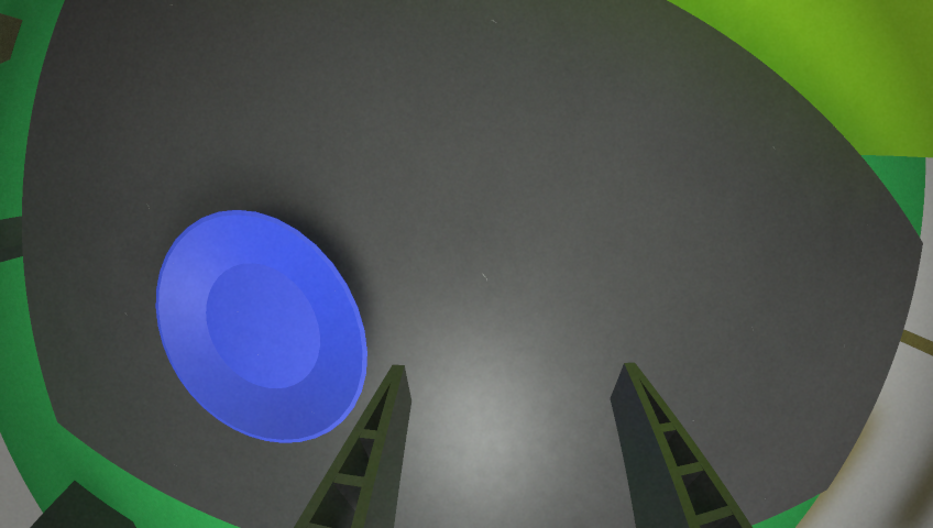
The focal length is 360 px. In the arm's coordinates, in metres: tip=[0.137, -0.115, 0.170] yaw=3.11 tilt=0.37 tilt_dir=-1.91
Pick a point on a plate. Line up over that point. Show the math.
Plate: at (261, 327)
Going straight down, the gripper lands at: (473, 279)
Offset right in the picture ≈ -0.148 m
Offset up in the picture ≈ -0.032 m
Picture right, in the arm's axes = (cos(yaw), sin(yaw)) = (cos(3.11), sin(3.11)) = (-1.000, 0.032)
Picture up, in the arm's axes = (-sin(yaw), cos(yaw)) = (-0.032, -1.000)
Move = offset right × picture right + offset up × picture up = -0.148 × (-1.000, 0.032) + (-0.032) × (-0.032, -1.000) = (0.149, 0.027) m
New position = tip + move = (0.137, -0.115) + (0.149, 0.027) = (0.286, -0.088) m
Length of the move = √(0.149² + 0.027²) = 0.151 m
Lined up before the move (within 0.02 m)? 0.151 ≥ 0.02, so no
